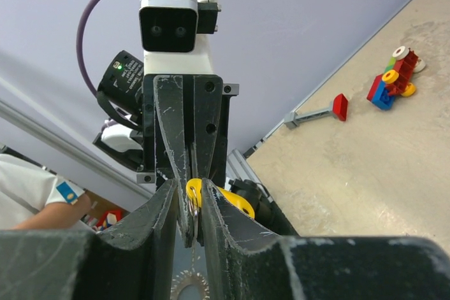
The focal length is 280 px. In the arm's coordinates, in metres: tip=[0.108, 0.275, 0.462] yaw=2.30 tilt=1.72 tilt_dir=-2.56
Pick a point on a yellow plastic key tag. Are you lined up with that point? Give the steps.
Yellow plastic key tag: pixel (191, 194)
Spot straight below the gripper: below the picture
Offset right in the picture ≈ -0.007 m
Offset up in the picture ≈ 0.018 m
Picture right, in the arm's axes = (cos(yaw), sin(yaw)) = (cos(2.30), sin(2.30)) = (-0.666, 0.746)
Picture up, in the arm's axes = (-sin(yaw), cos(yaw)) = (-0.746, -0.666)
Move = offset right × picture right + offset up × picture up = -0.007 × (-0.666, 0.746) + 0.018 × (-0.746, -0.666) = (-0.009, -0.017) m
New position = tip + move = (0.108, 0.275) + (-0.009, -0.017) = (0.099, 0.258) m
Distance to move = √((-0.009)² + (-0.017)²) = 0.019 m
Lined up (within 0.02 m)? 0.019 < 0.02, so yes
